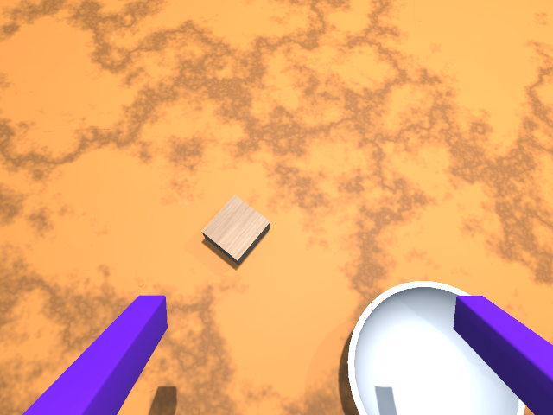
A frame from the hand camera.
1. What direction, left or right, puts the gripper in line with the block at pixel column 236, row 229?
left
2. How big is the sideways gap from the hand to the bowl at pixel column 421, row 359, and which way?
6.8 cm right
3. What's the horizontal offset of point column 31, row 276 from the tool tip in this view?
14.9 cm left
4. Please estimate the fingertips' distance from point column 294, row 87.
roughly 19.3 cm
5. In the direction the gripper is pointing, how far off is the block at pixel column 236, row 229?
roughly 10.2 cm
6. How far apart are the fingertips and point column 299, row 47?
roughly 22.6 cm
